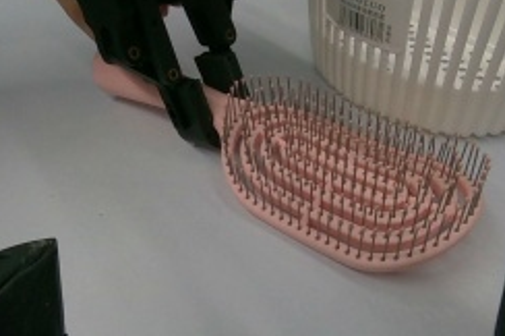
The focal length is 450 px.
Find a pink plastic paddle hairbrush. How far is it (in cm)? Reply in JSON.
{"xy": [367, 185], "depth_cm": 19.7}
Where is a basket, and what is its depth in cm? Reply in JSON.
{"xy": [458, 48], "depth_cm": 19.6}
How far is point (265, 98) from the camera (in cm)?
26.5
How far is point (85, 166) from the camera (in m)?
0.249
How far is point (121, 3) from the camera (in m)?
0.186
